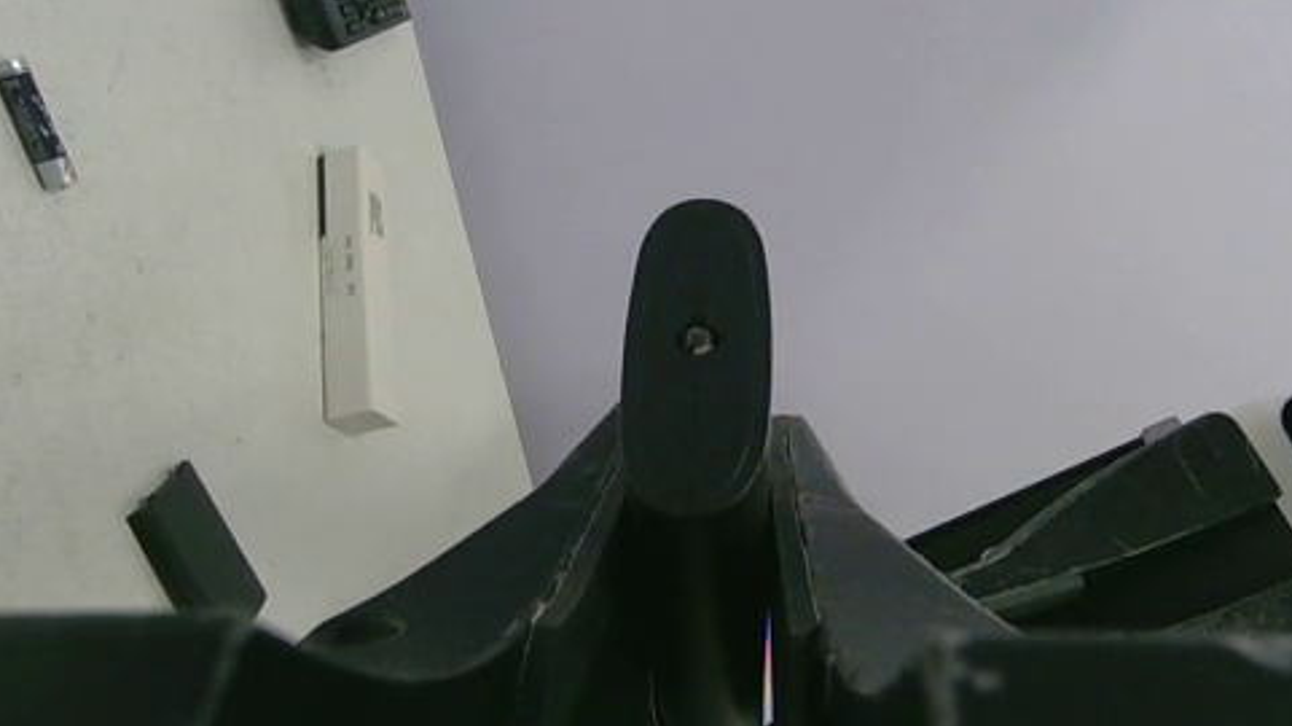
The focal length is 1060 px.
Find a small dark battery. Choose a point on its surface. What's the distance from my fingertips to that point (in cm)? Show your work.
Where the fingertips would meet: pixel (711, 429), depth: about 14.9 cm
Small dark battery: pixel (14, 82), depth: about 33.7 cm
Forward = object depth - fingertip depth = 33.7 - 14.9 = 18.8 cm
Right of the fingertips: about -23.1 cm
Down from the fingertips: about -9.0 cm
Straight-line distance = sqrt(forward^2 + right^2 + down^2) = sqrt(18.8^2 + (-23.1)^2 + (-9.0)^2) = 31.1 cm
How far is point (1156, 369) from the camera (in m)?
0.83
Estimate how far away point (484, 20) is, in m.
0.80
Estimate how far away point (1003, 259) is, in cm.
82.0
